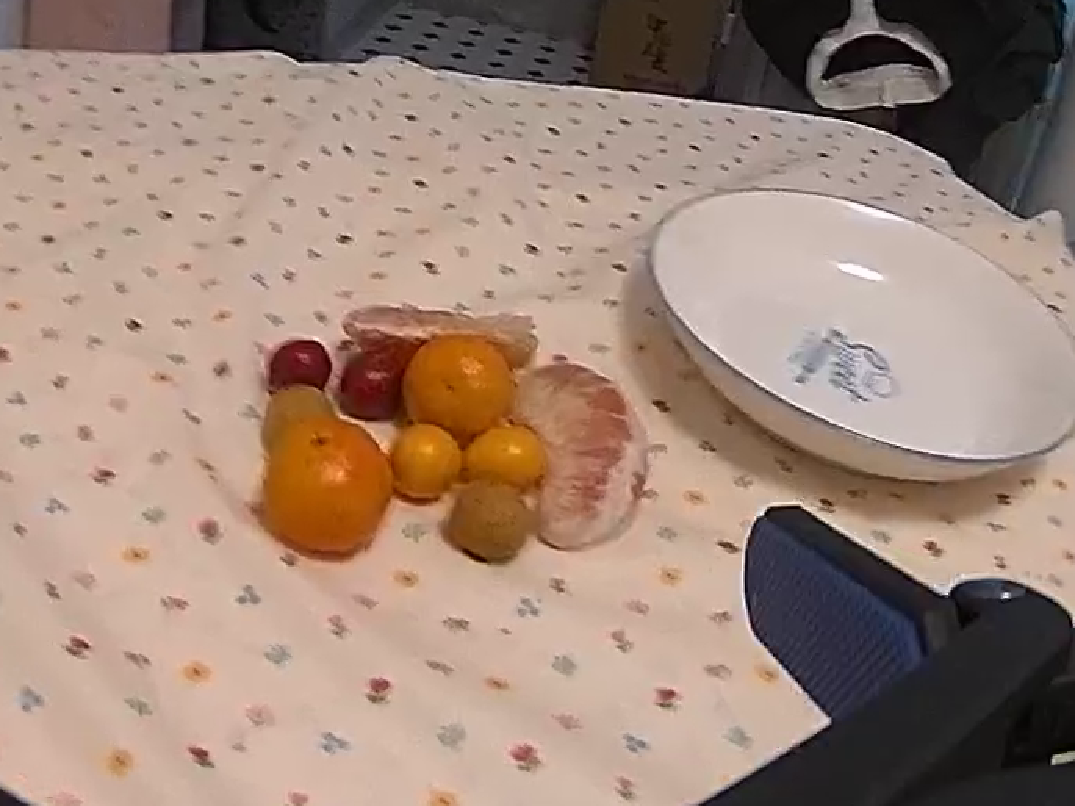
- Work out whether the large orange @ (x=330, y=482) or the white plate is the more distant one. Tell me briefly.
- The white plate, I'd say.
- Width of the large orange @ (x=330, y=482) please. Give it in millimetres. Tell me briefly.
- About 40 mm.
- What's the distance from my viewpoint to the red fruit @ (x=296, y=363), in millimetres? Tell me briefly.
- Looks like 426 mm.
